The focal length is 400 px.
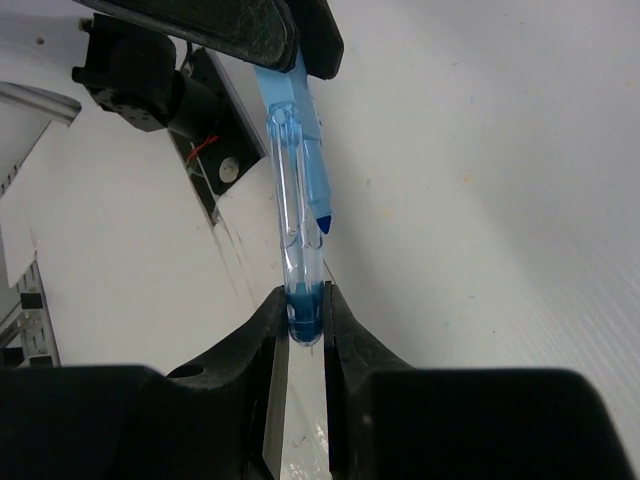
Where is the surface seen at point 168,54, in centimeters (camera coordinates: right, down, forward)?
(-14.7, -18.1, 37.6)

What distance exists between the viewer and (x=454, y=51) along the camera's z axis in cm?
31.8

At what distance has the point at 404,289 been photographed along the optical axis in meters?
0.321

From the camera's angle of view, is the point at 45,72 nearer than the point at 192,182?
Yes

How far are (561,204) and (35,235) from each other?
2.560 ft

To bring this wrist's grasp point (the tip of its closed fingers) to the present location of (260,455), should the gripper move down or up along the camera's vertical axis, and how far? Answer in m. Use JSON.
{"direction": "down", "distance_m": 0.019}

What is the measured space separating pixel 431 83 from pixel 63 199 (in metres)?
0.605

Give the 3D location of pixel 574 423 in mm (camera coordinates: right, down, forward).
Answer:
(20, 14, 31)

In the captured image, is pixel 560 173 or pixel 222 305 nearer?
pixel 560 173

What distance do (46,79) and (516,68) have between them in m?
0.394

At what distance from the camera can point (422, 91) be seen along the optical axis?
33.0 cm

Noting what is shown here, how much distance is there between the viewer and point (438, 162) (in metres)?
0.317

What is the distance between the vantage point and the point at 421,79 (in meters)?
0.331

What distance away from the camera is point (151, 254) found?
0.505m

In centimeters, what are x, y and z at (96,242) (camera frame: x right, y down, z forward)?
(-33.1, 0.0, 57.5)

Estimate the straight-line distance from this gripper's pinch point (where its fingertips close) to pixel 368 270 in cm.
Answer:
19.7

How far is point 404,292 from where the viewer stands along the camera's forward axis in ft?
1.054

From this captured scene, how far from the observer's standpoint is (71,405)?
32 millimetres

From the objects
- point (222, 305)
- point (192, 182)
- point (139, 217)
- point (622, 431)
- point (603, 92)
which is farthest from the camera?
point (139, 217)

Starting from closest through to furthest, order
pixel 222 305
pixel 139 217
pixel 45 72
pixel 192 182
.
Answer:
pixel 45 72 → pixel 222 305 → pixel 192 182 → pixel 139 217

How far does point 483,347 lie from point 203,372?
0.857ft

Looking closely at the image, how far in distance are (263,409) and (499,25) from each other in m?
0.336

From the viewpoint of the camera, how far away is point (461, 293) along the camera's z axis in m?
0.298

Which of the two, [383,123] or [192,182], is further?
[192,182]

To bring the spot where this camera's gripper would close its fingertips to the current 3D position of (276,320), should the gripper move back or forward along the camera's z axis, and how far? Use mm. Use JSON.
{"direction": "back", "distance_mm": 42}

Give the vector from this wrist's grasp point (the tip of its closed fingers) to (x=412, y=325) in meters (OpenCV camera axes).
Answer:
(0.077, 0.047, 0.166)

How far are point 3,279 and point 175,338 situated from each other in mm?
478
